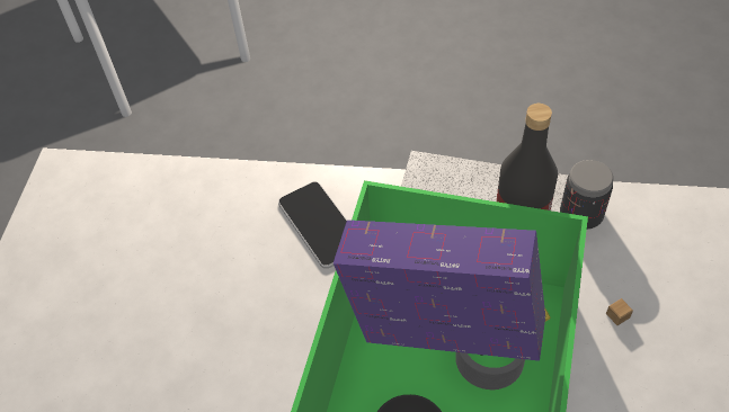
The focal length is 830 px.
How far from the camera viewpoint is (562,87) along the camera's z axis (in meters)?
2.31

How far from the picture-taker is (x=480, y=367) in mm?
1084

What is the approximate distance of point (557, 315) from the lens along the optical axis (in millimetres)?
1179

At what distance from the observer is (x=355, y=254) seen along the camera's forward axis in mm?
931

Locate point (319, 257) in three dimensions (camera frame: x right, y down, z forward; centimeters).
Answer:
(-6.8, 7.8, 125.5)

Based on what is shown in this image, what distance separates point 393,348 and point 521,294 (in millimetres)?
320

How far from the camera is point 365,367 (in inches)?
45.08

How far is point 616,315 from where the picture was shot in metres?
1.16

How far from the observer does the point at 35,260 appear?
1.29m

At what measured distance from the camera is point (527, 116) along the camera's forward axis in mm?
1014

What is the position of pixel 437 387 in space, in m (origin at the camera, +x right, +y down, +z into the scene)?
(0.099, 0.247, 1.122)

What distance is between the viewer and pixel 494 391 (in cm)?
111.5

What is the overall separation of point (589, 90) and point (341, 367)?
4.687ft

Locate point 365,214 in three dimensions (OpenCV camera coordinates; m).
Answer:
(0.002, 0.012, 1.149)

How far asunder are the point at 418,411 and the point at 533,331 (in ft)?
0.76
